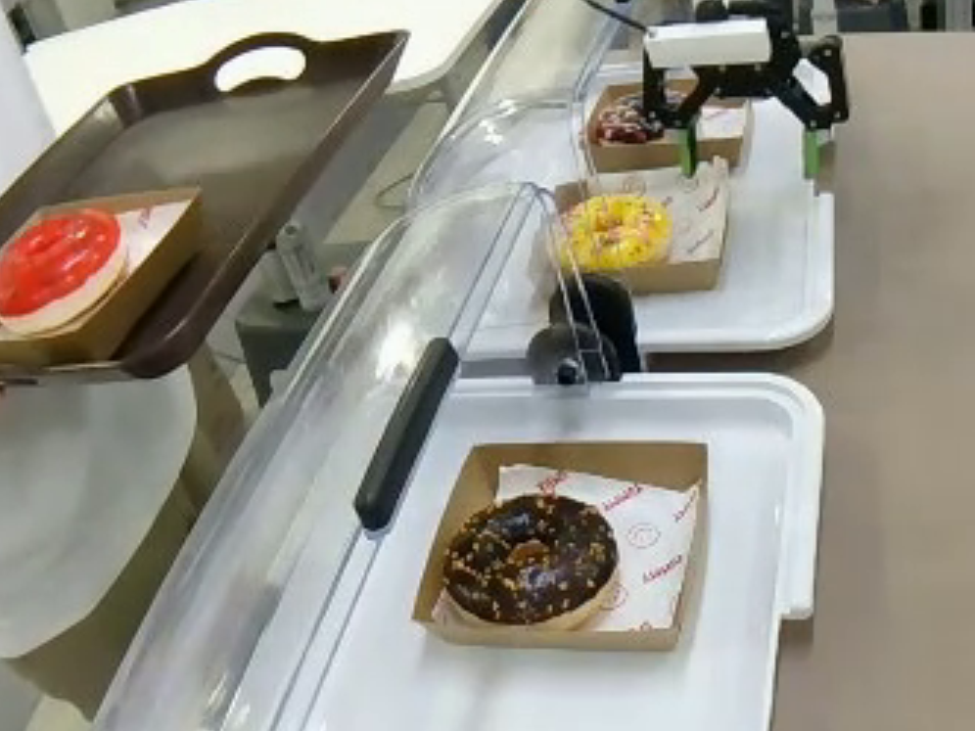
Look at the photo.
What's the straight distance from the yellow sprinkled donut seen at <612, 233> over to the cardboard box seen at <659, 462>?
=> 240 millimeters
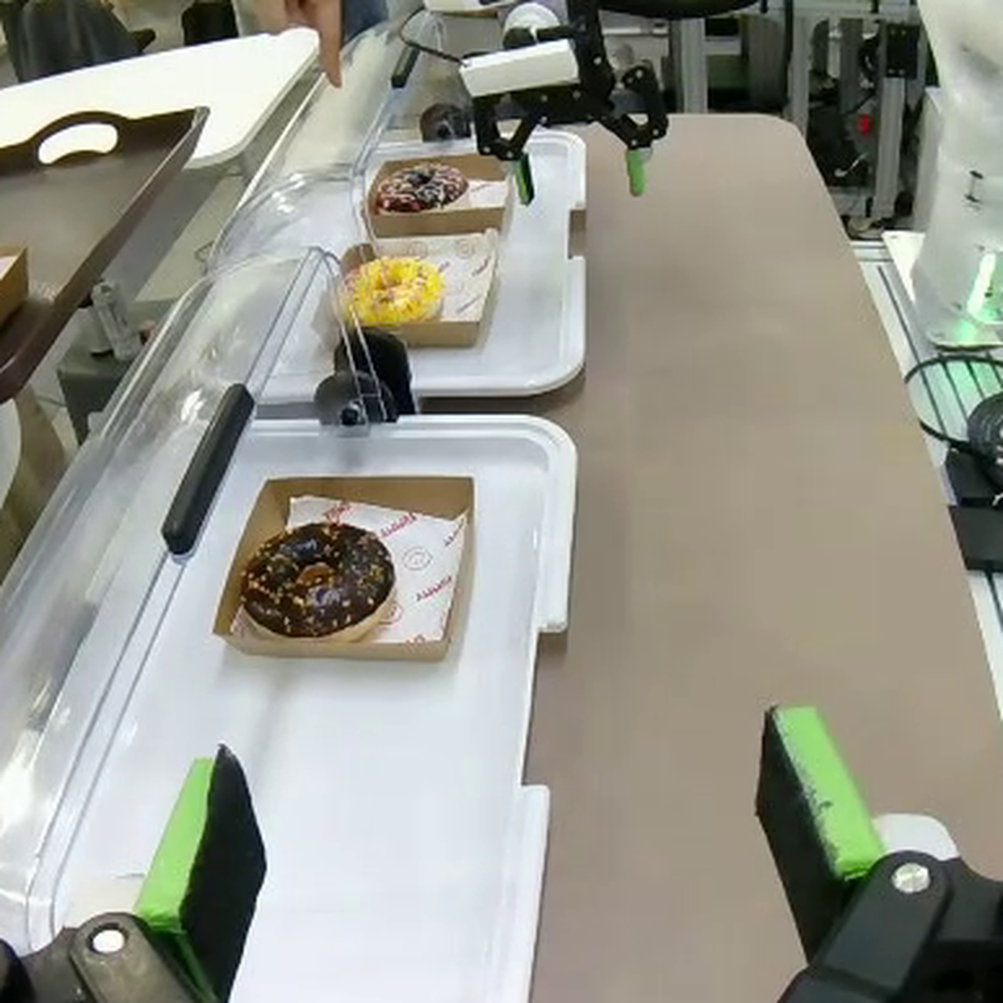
What's the straight distance from the chocolate donut seen at <322, 581> over to the cardboard box seen at <426, 493>?
=> 95 millimeters
